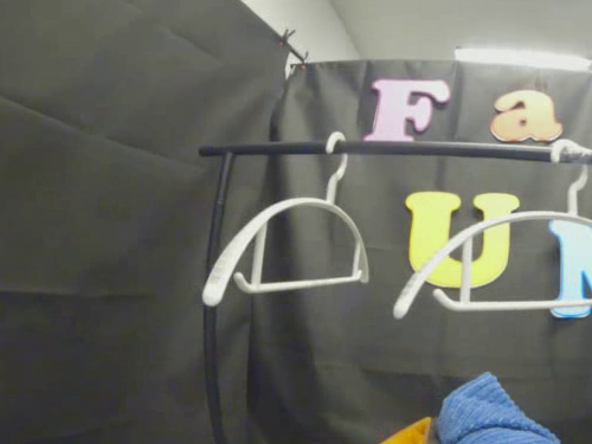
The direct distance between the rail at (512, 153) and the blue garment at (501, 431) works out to 14 inches.
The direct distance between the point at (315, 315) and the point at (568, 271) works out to 26 inches.
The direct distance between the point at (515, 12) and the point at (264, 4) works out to 69 inches.
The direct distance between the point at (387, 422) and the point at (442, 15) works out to 117 inches.
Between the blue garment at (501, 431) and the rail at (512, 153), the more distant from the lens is the rail.
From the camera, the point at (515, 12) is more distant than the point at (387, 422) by 47 inches.
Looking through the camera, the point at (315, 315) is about 38 inches away.
